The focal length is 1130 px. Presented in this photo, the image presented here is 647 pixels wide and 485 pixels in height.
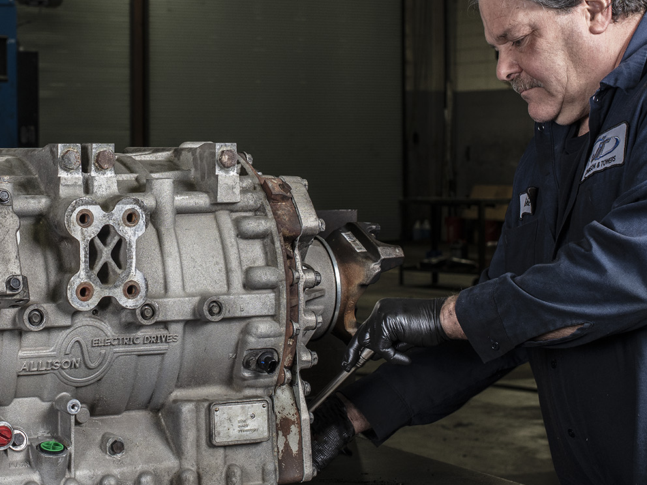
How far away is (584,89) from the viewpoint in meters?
1.63

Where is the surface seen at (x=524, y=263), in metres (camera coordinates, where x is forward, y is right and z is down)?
(1.75, 0.31, 0.03)

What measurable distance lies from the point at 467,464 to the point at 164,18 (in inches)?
285

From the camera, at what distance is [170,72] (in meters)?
10.6

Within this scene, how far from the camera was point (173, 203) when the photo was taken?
4.74ft

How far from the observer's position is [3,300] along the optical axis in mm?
1296

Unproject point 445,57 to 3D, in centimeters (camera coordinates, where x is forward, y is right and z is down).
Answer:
(1157, 124, -188)

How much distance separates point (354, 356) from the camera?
1.64 meters

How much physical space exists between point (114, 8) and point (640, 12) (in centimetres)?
918

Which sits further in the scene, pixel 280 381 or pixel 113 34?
pixel 113 34

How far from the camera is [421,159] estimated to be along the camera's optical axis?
1202cm

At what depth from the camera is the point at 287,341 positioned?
1.51m

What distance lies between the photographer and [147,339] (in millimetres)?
1416

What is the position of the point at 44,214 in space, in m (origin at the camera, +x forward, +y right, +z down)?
(1.39, -0.35, -0.04)

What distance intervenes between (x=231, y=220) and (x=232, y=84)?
9.63 metres

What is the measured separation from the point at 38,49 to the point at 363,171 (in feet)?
11.8

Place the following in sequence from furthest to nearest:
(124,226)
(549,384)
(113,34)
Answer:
(113,34), (549,384), (124,226)

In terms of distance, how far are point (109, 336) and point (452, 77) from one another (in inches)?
410

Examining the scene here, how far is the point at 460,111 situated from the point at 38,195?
10.3 meters

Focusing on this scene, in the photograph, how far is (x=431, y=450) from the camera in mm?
4534

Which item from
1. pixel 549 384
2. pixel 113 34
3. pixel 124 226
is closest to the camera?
pixel 124 226

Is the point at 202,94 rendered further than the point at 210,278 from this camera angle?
Yes

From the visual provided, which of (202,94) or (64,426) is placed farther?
(202,94)
